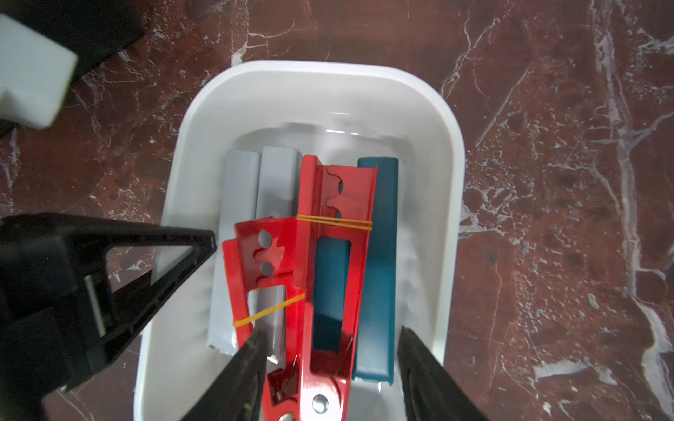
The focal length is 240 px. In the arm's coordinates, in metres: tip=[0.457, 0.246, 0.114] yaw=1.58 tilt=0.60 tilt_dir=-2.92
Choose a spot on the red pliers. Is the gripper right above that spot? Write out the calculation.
Red pliers: at (335, 196)
Where the gripper would land: (343, 308)
Error right in the picture ≈ -0.004 m
Error up in the picture ≈ 0.062 m
Picture right, in the arm's axes = (cos(yaw), sin(yaw)) = (cos(1.58), sin(1.58)) = (-0.009, 1.000)
Picture up, in the arm's axes = (-sin(yaw), cos(yaw)) = (-1.000, -0.009)
Move = error right × picture right + error up × picture up = -0.004 × (-0.009, 1.000) + 0.062 × (-1.000, -0.009) = (-0.062, -0.005) m
New position = tip + move = (0.457, 0.246) + (-0.062, -0.005) = (0.395, 0.241) m
Length of the move = √((-0.062)² + (-0.005)²) = 0.062 m
Lined up (within 0.02 m)? 0.062 ≥ 0.02, so no
